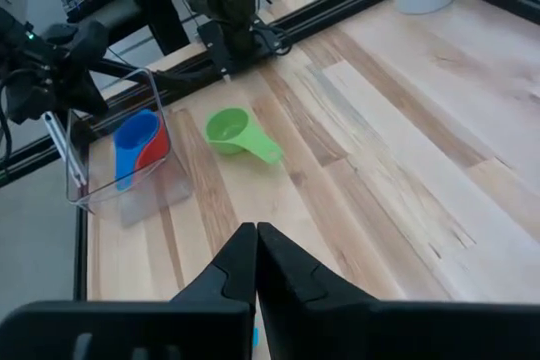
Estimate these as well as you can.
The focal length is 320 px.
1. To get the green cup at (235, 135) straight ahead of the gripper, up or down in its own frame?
down
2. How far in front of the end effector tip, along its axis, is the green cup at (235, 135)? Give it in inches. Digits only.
15.7
